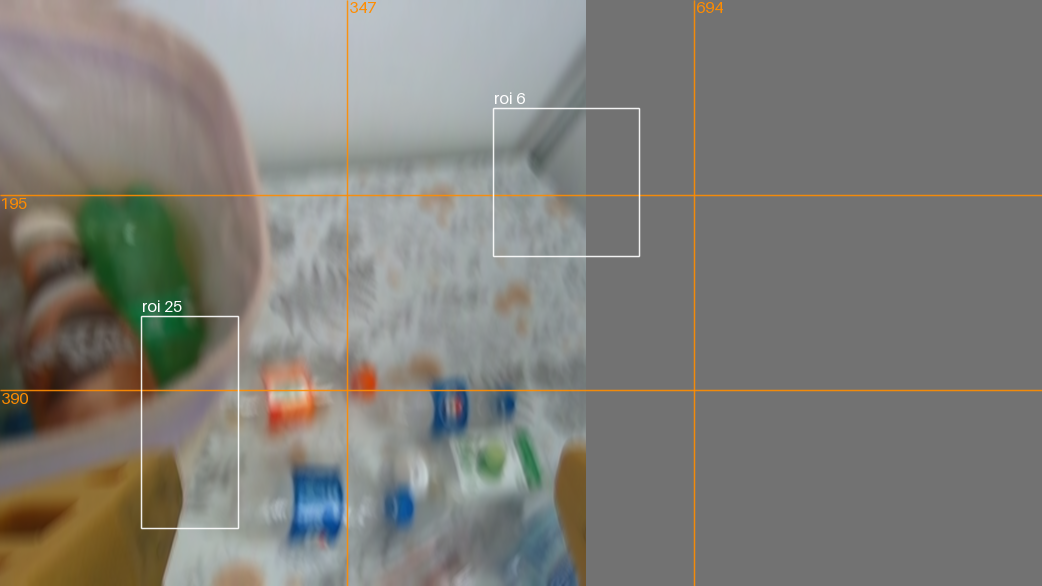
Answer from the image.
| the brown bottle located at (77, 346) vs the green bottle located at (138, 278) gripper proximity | the brown bottle |
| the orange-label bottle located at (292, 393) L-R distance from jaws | 6 centimeters left |
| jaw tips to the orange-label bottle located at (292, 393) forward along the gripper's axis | 27 centimeters |
